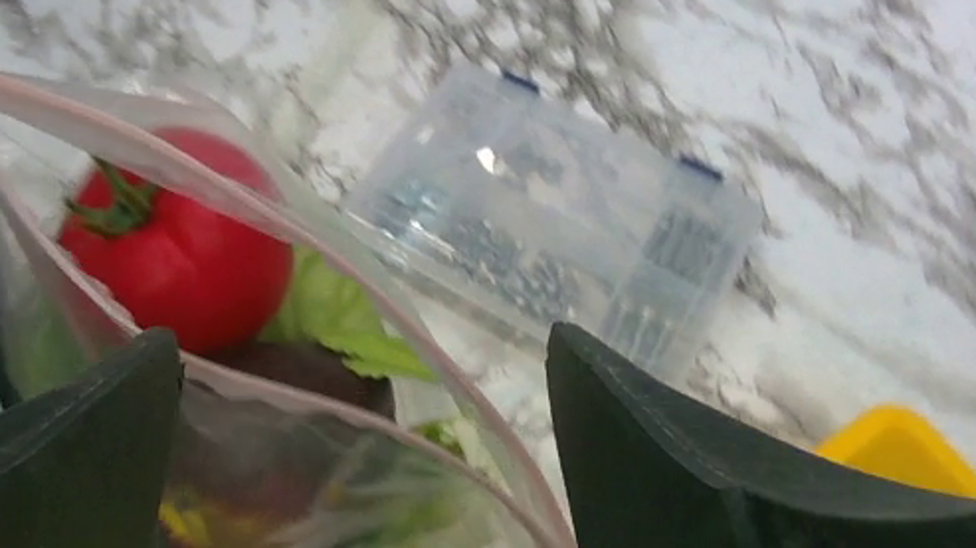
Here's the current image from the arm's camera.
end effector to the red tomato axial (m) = 0.065
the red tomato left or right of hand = left
